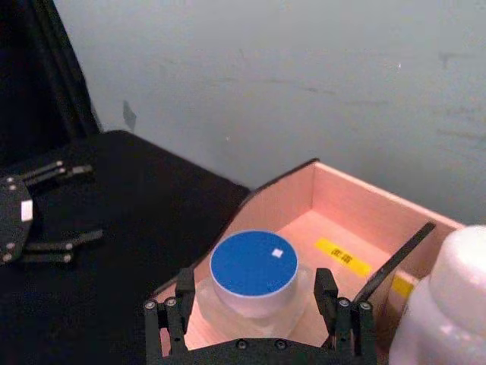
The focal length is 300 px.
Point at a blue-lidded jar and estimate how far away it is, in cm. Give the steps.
Pixel: (254, 274)
Opposite edges: (254, 230), (254, 317)
Apparent span = 317 - 230 = 87 px
True span ≈ 4.4 cm
Distance from the camera = focal length × true span / apparent span = 300 × 4.4 / 87 = 15.2 cm
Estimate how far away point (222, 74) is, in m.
0.414
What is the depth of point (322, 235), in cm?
27.2
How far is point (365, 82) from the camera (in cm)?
28.1
